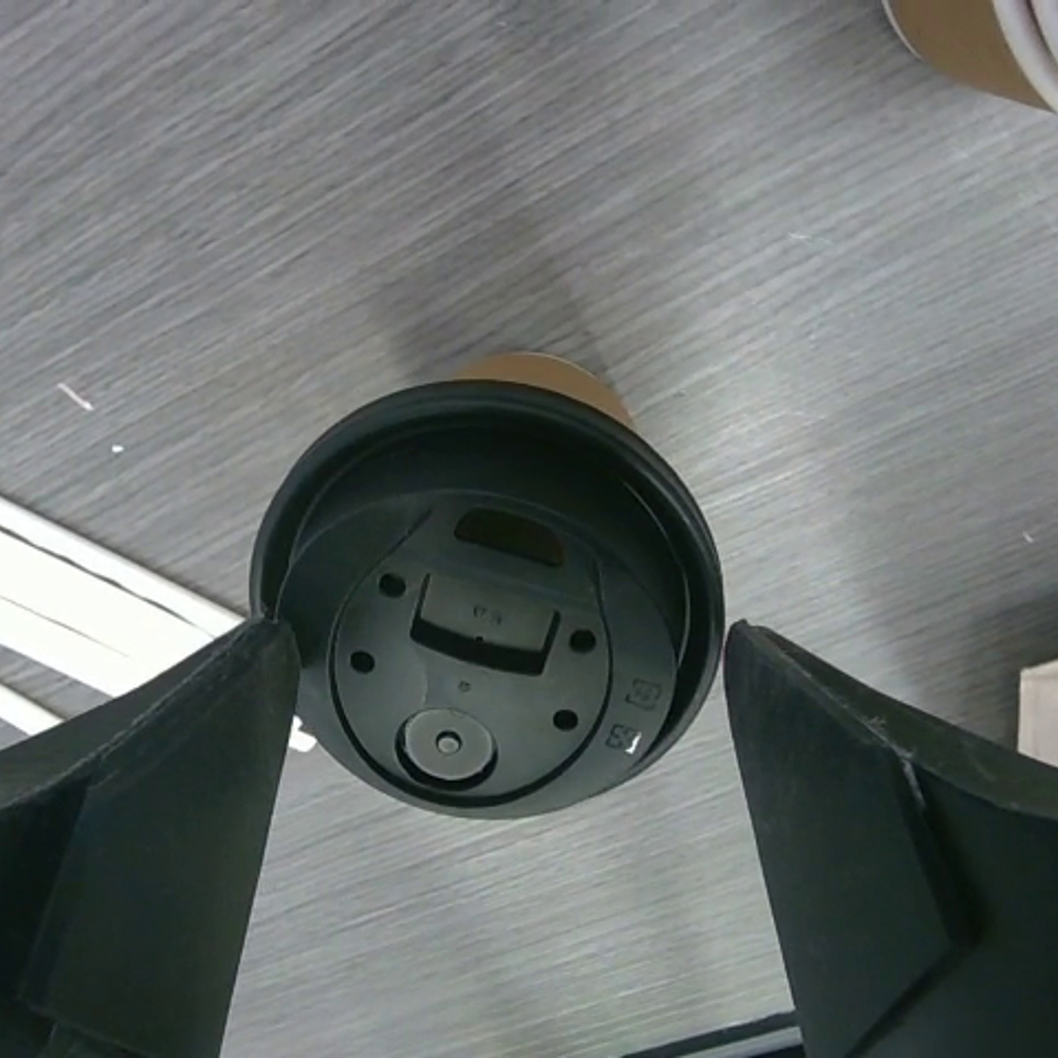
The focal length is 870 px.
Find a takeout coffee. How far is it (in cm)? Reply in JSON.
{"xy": [486, 519], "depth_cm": 14.1}
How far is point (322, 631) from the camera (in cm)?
15.0
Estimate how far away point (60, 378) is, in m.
0.24
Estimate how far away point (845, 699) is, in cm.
10.5
